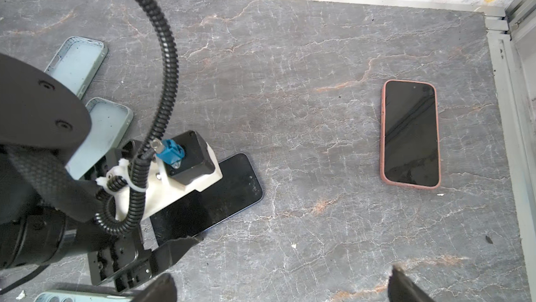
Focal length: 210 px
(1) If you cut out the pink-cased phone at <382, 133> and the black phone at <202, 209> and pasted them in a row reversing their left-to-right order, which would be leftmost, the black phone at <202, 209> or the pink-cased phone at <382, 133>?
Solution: the pink-cased phone
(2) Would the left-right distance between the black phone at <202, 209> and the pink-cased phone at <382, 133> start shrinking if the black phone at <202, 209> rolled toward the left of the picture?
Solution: no
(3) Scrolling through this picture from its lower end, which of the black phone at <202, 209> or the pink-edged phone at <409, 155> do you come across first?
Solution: the black phone
